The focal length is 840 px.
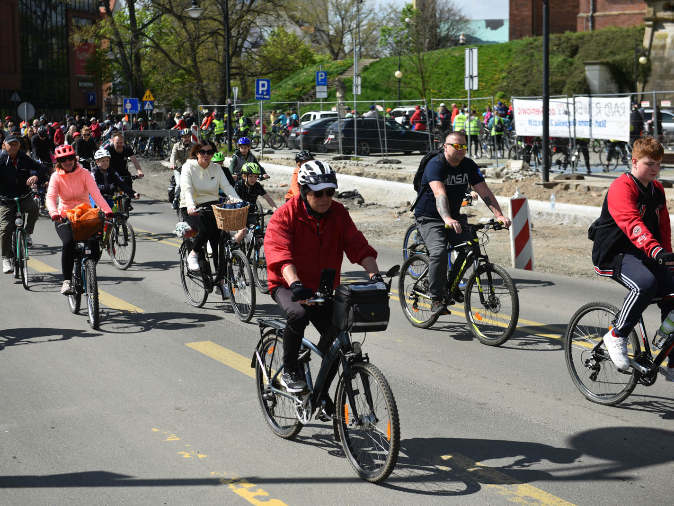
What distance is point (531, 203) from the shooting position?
57.7ft

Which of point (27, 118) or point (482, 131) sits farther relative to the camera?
point (27, 118)

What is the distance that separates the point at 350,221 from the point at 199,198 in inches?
193

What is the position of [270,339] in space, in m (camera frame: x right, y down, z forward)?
(-0.42, 0.55, 5.29)

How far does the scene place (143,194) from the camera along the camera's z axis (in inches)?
976

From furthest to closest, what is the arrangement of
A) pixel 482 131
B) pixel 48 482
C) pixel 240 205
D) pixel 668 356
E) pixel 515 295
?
pixel 482 131 → pixel 240 205 → pixel 515 295 → pixel 668 356 → pixel 48 482

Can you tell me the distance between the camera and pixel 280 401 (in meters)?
5.40

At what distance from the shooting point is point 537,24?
69423 millimetres

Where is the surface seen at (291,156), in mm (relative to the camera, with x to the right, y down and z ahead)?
(-1709, -3640, 31656)

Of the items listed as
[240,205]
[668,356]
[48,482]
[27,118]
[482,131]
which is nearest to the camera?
[48,482]

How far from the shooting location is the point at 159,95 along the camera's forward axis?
5566 cm

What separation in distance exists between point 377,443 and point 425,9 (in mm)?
79459

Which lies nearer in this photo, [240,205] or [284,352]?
[284,352]

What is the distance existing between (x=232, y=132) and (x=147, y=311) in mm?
28171

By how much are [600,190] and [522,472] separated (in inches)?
579

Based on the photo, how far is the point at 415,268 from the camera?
343 inches

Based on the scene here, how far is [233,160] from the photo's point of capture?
12.3 metres

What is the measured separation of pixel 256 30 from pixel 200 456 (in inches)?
2795

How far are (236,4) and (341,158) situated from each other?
78.3 feet

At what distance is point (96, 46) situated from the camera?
4905cm

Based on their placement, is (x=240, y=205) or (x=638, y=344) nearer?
(x=638, y=344)

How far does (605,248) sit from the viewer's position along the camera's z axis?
19.2 ft

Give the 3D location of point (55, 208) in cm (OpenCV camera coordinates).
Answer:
(-298, -47, 885)
